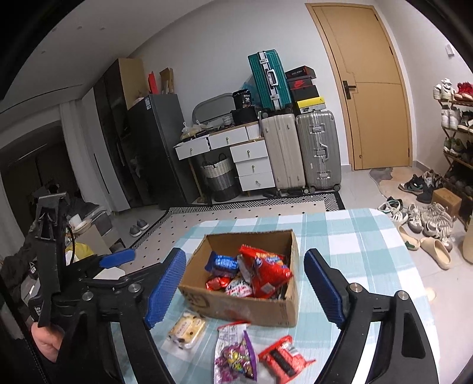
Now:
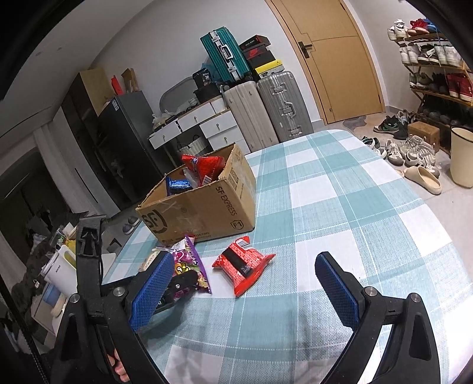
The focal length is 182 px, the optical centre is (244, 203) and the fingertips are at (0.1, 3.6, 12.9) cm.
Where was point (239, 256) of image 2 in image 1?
[286, 361]
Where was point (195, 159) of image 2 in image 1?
[259, 261]
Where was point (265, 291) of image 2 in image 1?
out of view
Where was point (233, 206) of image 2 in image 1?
[288, 314]
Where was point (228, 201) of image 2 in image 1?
[285, 312]
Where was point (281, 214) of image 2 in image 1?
[321, 316]
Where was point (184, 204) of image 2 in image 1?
[238, 303]
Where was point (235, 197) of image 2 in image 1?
[293, 310]
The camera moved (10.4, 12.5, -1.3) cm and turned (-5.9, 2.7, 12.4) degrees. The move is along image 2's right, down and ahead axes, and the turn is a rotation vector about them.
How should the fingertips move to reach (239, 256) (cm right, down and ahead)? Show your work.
In image 1: (286, 361)
Lens distortion: too large to triangulate
Depth by eye ≈ 22.3 cm
Right of the camera = (x − centre x) × depth / focal length = (239 − 244) × 22.3 / 182 = -0.6 cm
Down from the camera = (y − centre y) × depth / focal length = (256 − 203) × 22.3 / 182 = 6.5 cm
Offset = (right, down, depth) − fingertips = (-0.6, 6.5, 22.3) − (0.1, 3.6, 12.9) = (-0.7, 2.9, 9.4) cm
If I closed now, would that point be between the fingertips? no
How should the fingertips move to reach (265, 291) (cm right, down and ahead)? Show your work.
In image 1: out of view, so can't triangulate
Depth by eye ≈ 19.6 cm
Right of the camera ≈ 2.5 cm
Down from the camera ≈ 10.4 cm
Offset = (right, down, depth) − fingertips = (2.5, 10.4, 19.6) − (0.1, 3.6, 12.9) = (2.4, 6.8, 6.7) cm
If I closed now, would that point be between the fingertips? no
